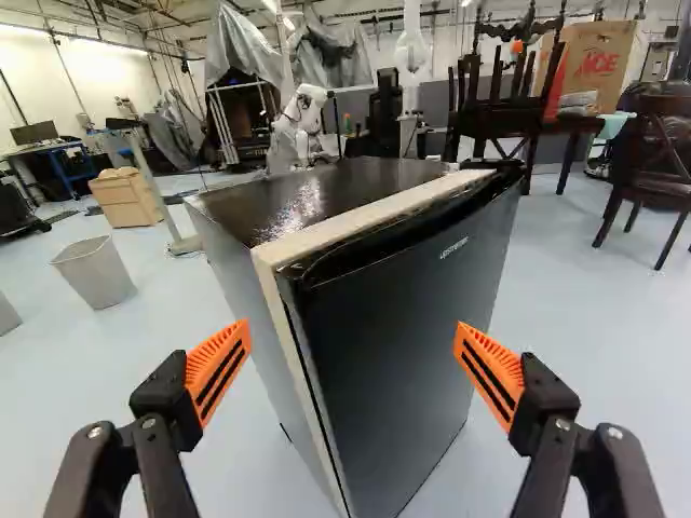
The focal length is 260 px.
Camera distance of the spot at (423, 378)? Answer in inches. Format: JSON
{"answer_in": 18.0}

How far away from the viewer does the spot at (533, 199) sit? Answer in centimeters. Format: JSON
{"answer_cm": 266.6}

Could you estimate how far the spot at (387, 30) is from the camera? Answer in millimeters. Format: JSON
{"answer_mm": 5983}

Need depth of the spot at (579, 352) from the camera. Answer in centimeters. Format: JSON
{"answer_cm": 104.1}

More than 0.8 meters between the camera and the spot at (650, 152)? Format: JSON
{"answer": true}

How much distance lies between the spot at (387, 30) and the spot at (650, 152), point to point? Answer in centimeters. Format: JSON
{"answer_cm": 677.3}

